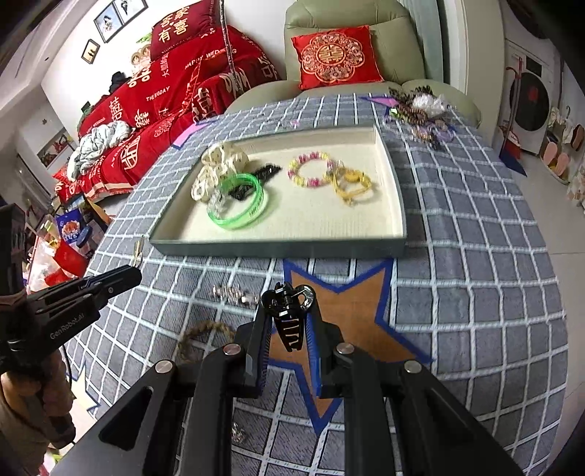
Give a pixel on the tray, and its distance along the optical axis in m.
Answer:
(278, 249), 0.210 m

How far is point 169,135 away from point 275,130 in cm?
101.4

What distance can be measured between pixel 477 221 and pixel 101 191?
230.6 centimetres

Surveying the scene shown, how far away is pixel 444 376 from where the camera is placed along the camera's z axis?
0.405 ft

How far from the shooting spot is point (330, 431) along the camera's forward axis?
4.98 inches

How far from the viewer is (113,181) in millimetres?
1345

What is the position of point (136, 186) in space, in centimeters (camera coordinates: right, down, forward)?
(-36.3, -15.4, 44.3)

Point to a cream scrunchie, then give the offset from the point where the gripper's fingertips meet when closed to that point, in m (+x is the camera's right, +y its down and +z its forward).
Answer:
[219, 168], offset (-0.096, -0.153, 0.169)

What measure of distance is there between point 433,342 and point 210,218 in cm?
28.8

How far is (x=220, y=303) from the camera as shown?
0.214 meters

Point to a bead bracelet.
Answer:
[311, 170]

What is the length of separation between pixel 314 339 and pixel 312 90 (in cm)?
108.7

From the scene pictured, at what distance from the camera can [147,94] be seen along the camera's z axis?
1.304 m

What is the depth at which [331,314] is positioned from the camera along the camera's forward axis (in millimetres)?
182

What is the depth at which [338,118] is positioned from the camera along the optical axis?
0.376 meters

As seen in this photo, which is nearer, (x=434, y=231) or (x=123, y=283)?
(x=123, y=283)

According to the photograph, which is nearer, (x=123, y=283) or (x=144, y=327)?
(x=123, y=283)

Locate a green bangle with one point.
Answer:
(240, 207)

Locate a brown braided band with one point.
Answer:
(203, 328)

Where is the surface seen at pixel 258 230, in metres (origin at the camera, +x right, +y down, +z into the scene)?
(-0.031, -0.022, 0.252)

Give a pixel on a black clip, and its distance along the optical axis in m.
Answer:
[265,172], 0.303 m

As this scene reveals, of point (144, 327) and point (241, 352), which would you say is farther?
point (144, 327)

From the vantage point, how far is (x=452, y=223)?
0.642 feet
